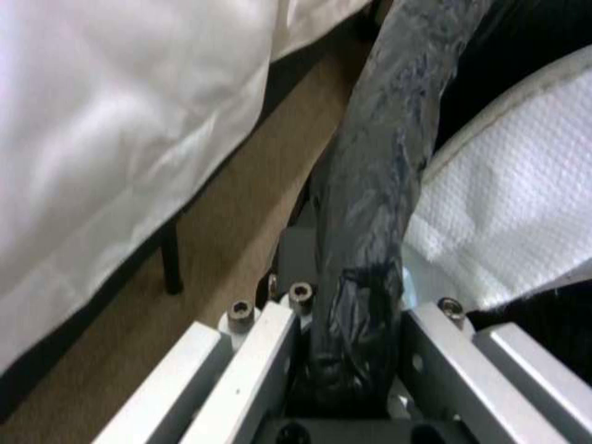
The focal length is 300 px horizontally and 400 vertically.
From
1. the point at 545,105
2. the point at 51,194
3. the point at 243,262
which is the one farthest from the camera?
the point at 243,262

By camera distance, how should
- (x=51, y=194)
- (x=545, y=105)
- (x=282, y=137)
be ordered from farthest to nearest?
1. (x=282, y=137)
2. (x=545, y=105)
3. (x=51, y=194)

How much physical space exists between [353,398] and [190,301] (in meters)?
0.50

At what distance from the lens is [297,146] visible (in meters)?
0.77

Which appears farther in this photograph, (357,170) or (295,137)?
(295,137)

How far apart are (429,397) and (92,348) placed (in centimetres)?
52.5

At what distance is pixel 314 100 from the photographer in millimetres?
873

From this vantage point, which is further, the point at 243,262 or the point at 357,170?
the point at 243,262

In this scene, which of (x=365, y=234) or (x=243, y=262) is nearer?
(x=365, y=234)

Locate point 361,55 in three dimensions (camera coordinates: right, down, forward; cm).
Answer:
(22.9, -43.5, 105.8)

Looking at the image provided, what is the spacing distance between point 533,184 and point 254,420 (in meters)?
0.17

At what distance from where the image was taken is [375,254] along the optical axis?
2.87 inches

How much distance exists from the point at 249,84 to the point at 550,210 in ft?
0.60

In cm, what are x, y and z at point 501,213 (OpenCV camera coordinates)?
(11.6, -0.3, 17.0)

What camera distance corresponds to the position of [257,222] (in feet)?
2.10

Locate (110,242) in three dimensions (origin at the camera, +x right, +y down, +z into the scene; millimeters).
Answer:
(-103, 9, 167)

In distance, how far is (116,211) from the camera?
15.9 cm

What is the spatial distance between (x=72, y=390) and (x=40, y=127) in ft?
1.46

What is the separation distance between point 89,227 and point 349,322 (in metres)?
0.14

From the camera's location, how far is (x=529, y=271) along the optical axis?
0.17 metres

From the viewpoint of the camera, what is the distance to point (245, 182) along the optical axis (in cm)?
67.4

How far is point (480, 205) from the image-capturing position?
17.6cm

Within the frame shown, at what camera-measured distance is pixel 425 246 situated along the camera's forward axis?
0.20 meters
